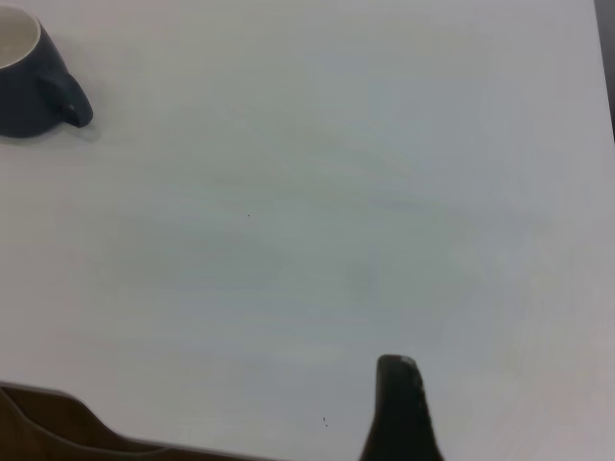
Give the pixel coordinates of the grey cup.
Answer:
(23, 87)
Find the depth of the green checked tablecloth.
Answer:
I don't see any green checked tablecloth in this image.
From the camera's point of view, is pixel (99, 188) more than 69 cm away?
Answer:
no
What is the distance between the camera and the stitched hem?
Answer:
The camera can't see the stitched hem from here.
